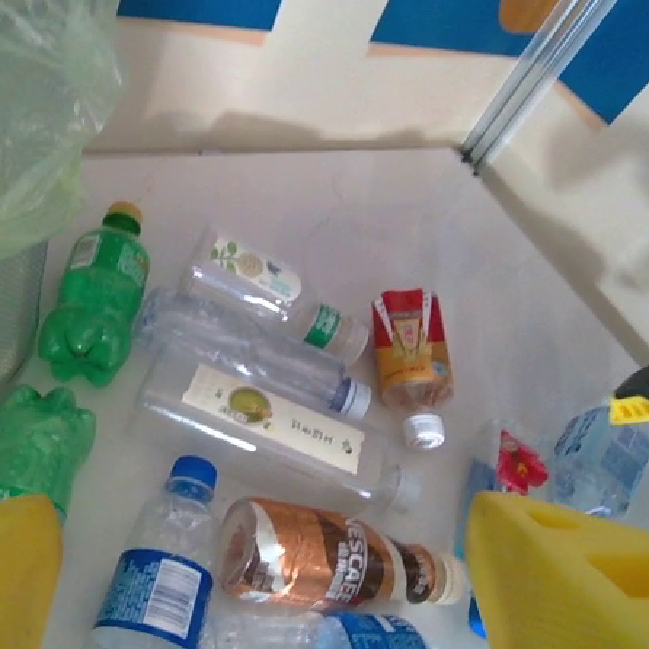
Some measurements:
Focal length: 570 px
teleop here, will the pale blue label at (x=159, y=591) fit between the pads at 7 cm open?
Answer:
Yes.
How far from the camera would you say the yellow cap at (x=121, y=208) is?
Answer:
47.0 cm.
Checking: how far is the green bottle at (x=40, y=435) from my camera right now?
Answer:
32.7 cm.
